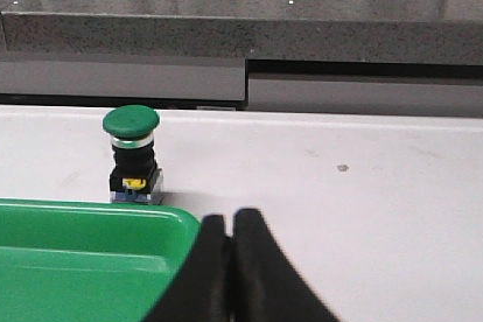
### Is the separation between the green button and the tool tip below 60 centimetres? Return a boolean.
true

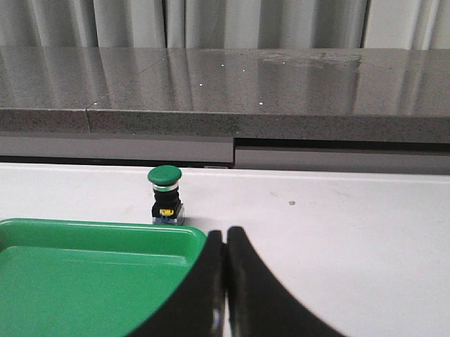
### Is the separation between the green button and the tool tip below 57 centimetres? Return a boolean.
true

